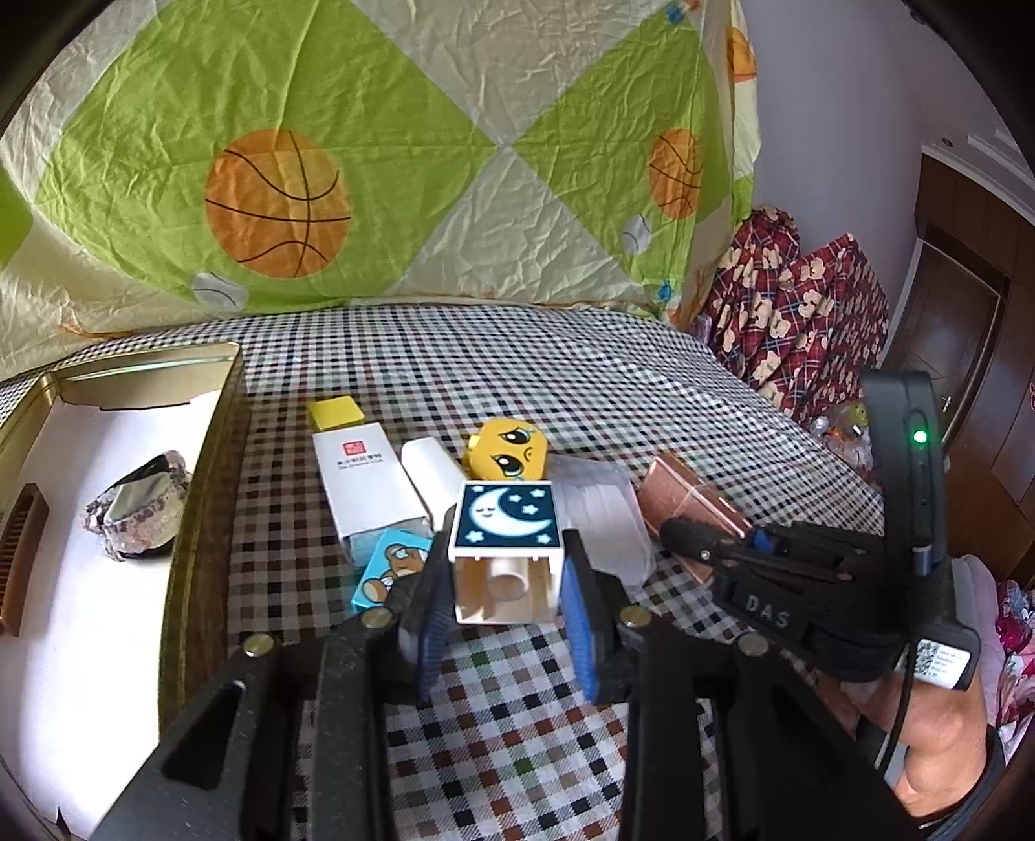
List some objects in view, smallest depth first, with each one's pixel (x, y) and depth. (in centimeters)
- white cardboard box: [368, 490], 17.0 cm
- clear plastic container: [598, 499], 20.4 cm
- yellow emoji toy: [503, 449], 20.8 cm
- yellow block: [341, 411], 21.8 cm
- red floral fabric: [799, 329], 65.0 cm

